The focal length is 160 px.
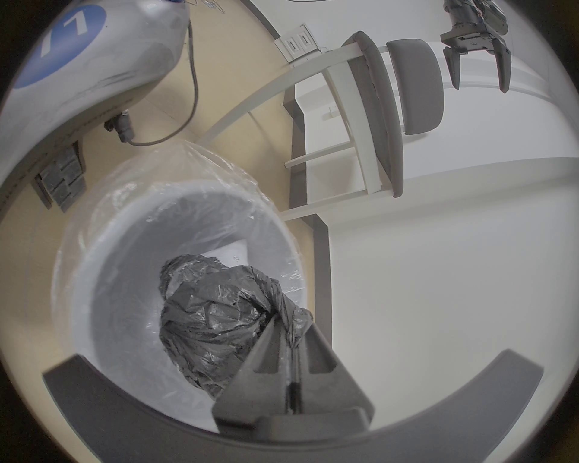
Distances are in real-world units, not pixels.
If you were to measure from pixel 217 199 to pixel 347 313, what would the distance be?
2.605ft

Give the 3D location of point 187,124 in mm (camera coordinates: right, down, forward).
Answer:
(-275, -289, 318)

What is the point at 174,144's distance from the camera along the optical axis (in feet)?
0.946

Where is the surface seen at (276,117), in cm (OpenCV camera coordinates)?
(-8.0, -68.0, 79.4)

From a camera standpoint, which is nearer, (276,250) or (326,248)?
(276,250)

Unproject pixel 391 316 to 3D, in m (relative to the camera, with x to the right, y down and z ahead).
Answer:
(0.469, 0.383, 0.588)

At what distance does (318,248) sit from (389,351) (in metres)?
0.647

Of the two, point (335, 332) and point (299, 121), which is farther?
point (299, 121)

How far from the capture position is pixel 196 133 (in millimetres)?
346

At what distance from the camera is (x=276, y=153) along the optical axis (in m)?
0.729

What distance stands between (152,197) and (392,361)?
0.930 meters

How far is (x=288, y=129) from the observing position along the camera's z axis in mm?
912

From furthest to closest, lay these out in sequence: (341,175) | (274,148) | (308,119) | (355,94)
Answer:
1. (308,119)
2. (274,148)
3. (341,175)
4. (355,94)

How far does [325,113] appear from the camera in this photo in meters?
0.889

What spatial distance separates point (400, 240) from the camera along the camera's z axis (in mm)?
678

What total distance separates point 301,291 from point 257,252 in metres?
0.081

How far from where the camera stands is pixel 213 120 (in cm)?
40.1

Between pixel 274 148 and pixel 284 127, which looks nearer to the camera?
pixel 274 148

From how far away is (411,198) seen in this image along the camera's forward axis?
603 millimetres

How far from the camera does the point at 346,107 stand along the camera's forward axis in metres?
0.228

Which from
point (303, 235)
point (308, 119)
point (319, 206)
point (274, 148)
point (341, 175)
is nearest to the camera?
point (319, 206)

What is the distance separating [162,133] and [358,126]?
427 mm
